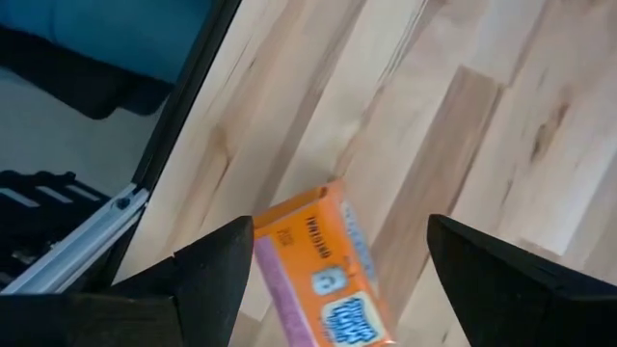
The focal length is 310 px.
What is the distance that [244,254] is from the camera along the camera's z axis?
3.78 inches

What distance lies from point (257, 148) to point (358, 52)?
113mm

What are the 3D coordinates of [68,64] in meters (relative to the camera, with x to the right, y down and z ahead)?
(-0.424, -0.189, 0.534)

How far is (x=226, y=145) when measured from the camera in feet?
0.855

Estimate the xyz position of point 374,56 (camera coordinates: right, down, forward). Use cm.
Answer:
(4.8, -9.5, 25.2)

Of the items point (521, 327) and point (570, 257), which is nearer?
point (521, 327)

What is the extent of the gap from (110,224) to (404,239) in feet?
0.761

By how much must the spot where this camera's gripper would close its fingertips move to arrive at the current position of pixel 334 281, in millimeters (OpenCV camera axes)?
(-2, 29, 27)

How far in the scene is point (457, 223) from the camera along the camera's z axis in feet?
0.320

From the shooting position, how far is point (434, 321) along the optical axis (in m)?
0.245

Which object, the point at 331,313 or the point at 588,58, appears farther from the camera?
the point at 588,58

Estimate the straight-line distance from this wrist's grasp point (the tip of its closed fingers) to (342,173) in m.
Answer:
0.145

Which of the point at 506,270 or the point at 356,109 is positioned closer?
the point at 506,270

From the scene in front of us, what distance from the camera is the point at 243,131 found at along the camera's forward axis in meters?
0.260

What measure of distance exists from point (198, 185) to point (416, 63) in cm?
20.5

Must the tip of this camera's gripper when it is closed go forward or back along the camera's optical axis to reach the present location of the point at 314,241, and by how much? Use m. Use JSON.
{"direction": "forward", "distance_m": 0.027}

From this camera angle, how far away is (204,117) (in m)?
0.262

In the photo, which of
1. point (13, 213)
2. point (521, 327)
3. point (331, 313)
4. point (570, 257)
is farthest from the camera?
point (13, 213)

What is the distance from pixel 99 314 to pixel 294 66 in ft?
0.788

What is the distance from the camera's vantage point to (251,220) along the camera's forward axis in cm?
10.4

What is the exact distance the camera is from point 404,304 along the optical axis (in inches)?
9.72

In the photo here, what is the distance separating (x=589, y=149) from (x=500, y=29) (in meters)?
0.115

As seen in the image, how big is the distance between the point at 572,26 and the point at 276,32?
23.1 cm

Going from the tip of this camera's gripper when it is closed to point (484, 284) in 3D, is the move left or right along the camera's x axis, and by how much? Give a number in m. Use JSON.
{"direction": "right", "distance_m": 0.031}

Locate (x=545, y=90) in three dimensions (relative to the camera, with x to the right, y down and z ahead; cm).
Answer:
(17.9, -6.5, 24.0)

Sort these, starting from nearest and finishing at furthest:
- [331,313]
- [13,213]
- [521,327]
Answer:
[521,327] → [331,313] → [13,213]

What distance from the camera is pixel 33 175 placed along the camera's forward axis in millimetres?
405
